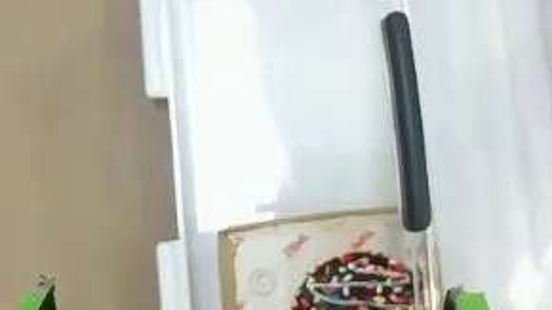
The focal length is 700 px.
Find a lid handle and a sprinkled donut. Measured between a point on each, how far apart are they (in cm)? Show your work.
Lid handle: at (396, 33), depth ≈ 28.6 cm
Sprinkled donut: at (358, 309), depth ≈ 42.5 cm
Gap across the image ≈ 15.4 cm
Depth gap = 42.5 − 28.6 = 13.9 cm
Straight-line distance = √(gap across the image² + depth gap²) = √(15.4² + 13.9²) = 20.7 cm
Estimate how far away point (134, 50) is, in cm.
49.7
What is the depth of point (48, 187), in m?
0.491
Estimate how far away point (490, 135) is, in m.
0.465
